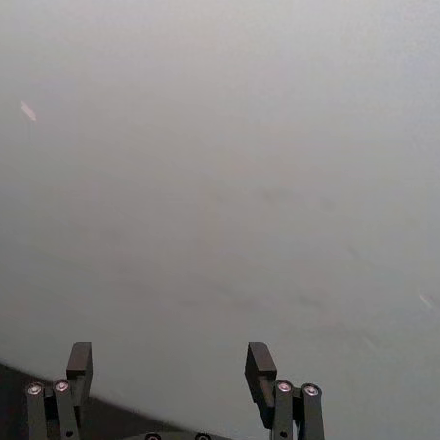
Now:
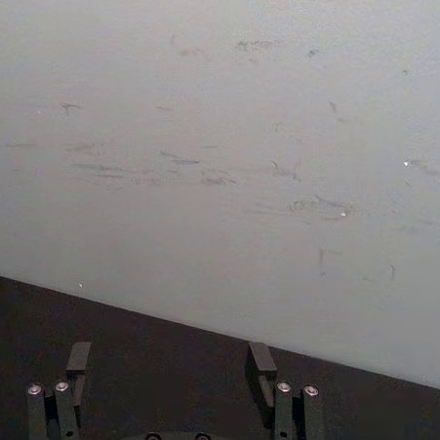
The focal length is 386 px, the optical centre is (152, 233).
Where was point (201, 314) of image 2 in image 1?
[235, 431]
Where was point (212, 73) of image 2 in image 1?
[240, 215]
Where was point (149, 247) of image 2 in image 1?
[185, 362]
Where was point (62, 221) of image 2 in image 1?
[106, 333]
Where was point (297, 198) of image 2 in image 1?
[322, 326]
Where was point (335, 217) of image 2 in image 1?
[361, 345]
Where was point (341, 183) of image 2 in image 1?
[364, 315]
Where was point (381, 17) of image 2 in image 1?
[386, 177]
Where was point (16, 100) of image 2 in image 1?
[70, 228]
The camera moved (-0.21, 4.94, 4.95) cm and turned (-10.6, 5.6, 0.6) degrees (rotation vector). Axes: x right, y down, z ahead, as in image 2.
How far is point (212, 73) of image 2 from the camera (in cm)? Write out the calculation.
Match in image 1: (240, 215)
Lens distortion: small
Without the rotation = (240, 215) rotated by (10.6, -5.6, -0.6) degrees = (202, 142)
Shift in y = 142 - 73 = 69 px
Pixels from centre = 142 - 233 = -91 px
Depth = (focal length · move down - pixels from centre · move ahead) / shift = (386 · 4.94 - (-91) · 4.95) / 69 = (1906.84 - (-450.45)) / 69 = 2357.29 / 69 = 34.2 cm
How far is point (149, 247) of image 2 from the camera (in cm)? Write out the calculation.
Match in image 1: (185, 362)
Lens distortion: small
Without the rotation = (185, 362) rotated by (10.6, -5.6, -0.6) degrees = (147, 286)
Shift in y = 286 - 247 = 39 px
Pixels from centre = 286 - 233 = 53 px
Depth = (focal length · move down - pixels from centre · move ahead) / shift = (386 · 4.94 - 53 · 4.95) / 39 = (1906.84 - 262.35) / 39 = 1644.49 / 39 = 42.2 cm
